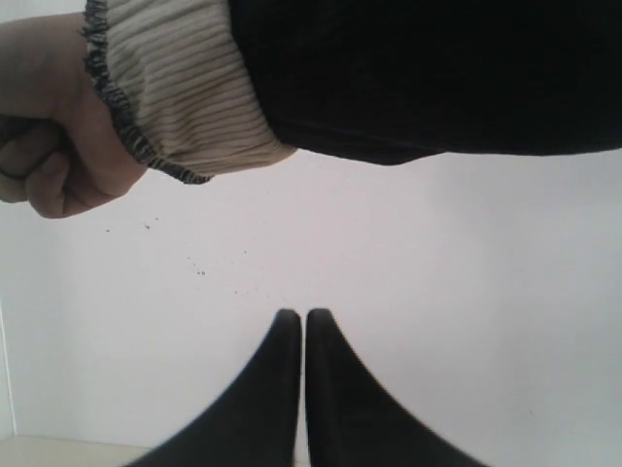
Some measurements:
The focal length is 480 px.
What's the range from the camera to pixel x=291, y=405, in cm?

around 7.7 cm

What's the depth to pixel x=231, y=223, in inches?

around 30.2 in

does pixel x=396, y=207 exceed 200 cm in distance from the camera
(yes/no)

no

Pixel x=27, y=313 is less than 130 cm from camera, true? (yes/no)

yes

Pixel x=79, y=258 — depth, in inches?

around 34.9 in

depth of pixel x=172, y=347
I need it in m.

around 0.839 m

